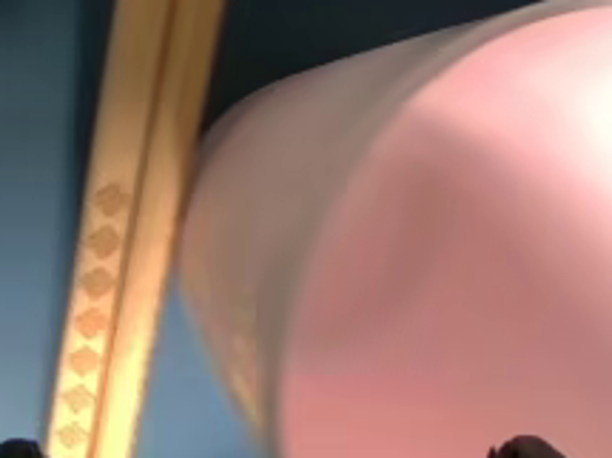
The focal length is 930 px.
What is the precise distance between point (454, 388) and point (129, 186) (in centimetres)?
6.0

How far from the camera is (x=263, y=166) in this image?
0.371ft

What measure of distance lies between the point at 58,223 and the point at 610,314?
91mm

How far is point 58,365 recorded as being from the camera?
0.539 feet

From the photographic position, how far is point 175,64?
0.13 m

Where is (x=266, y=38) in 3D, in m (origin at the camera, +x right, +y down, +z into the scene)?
(-0.007, -0.035, 0.165)

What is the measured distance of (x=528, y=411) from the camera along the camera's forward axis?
0.14 meters

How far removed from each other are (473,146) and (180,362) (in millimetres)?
66

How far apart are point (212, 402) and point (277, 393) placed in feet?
0.29

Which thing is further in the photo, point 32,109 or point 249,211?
point 32,109

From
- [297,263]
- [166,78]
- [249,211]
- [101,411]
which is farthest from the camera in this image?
[101,411]

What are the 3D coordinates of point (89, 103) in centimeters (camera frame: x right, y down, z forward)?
(-3.8, -2.2, 15.8)

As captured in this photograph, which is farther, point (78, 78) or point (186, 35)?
point (78, 78)

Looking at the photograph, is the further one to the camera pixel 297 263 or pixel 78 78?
pixel 78 78

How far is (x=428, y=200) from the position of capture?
16.0cm

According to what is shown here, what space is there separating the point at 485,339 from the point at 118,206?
62mm

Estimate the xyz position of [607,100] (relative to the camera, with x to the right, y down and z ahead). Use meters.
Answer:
(0.041, -0.018, 0.127)

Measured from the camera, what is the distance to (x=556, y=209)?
14.4 cm

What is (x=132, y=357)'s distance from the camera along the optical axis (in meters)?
0.15

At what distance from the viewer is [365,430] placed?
145 millimetres

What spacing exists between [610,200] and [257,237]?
6.0 cm

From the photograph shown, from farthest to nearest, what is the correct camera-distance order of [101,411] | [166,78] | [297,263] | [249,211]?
1. [101,411]
2. [166,78]
3. [249,211]
4. [297,263]

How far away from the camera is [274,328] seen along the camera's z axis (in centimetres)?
9.0
